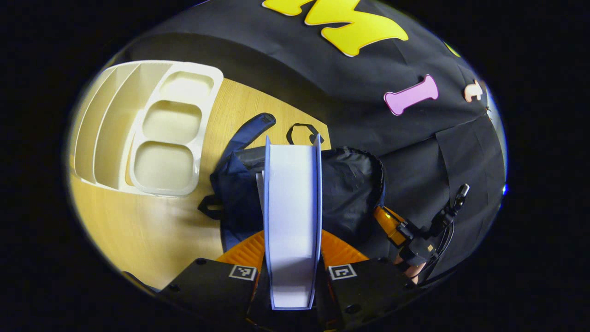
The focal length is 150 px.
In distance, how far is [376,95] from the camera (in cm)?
43.1

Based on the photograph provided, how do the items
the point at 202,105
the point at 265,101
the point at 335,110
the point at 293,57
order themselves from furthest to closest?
the point at 335,110, the point at 265,101, the point at 293,57, the point at 202,105

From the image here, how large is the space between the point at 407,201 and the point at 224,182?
3.497ft

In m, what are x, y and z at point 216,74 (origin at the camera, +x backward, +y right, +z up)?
(-0.176, -0.134, 0.181)

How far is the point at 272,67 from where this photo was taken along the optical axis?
34.9 centimetres

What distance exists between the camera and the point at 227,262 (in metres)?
0.071

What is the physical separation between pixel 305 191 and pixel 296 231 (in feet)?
0.105

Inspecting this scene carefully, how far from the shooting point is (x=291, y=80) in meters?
0.414

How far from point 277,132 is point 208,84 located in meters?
0.326

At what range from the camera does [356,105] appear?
52.6cm

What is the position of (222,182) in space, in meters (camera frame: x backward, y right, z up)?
(-0.289, -0.156, -0.038)

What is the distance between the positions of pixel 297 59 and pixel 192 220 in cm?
56.1

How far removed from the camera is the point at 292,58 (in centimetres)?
31.5

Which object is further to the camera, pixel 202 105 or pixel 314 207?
pixel 202 105

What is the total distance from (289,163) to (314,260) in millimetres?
85

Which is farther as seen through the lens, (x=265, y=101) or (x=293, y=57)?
(x=265, y=101)

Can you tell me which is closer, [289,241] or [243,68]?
[289,241]

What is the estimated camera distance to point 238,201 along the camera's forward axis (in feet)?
1.006

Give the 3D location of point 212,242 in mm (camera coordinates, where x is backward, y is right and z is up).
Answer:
(-274, -200, -210)

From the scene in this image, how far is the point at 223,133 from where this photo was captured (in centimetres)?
35.3

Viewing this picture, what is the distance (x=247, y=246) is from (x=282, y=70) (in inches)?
19.56

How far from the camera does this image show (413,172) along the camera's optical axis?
609mm

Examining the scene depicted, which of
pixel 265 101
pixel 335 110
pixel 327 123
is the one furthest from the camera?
pixel 327 123
